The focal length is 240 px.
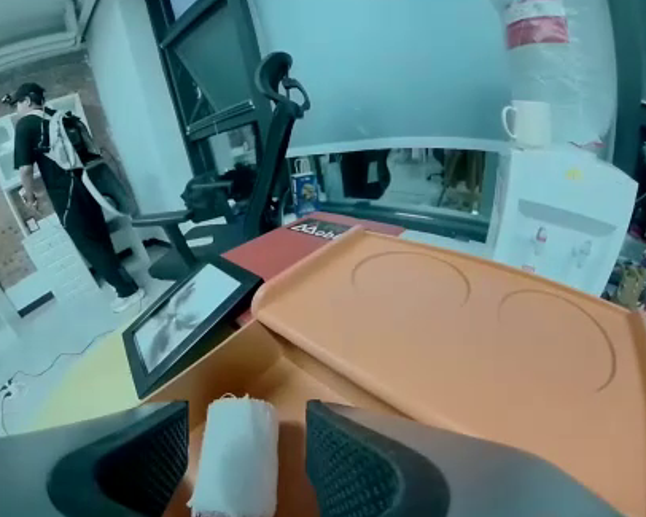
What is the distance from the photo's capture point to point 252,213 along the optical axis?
2.770 ft

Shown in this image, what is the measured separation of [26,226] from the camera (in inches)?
42.94

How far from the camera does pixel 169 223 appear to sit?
2.224 feet

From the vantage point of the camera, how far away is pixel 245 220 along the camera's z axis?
862 millimetres

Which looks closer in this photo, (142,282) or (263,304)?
(263,304)

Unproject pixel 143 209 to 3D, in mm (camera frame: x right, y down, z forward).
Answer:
(-1995, -632, 2245)

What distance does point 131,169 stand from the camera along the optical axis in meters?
1.982

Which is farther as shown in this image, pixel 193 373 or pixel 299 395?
pixel 299 395

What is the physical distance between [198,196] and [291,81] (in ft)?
3.906

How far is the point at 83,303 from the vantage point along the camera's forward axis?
1.456 m

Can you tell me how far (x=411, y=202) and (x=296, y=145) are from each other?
733mm

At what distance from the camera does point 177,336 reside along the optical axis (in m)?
0.190

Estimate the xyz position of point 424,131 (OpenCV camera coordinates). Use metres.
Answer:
(0.479, -0.572, 1.075)

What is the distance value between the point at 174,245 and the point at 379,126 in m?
1.086

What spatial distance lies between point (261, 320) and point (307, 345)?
4.1cm

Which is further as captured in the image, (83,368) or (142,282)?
(142,282)

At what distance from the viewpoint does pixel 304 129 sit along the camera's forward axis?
4.416 feet
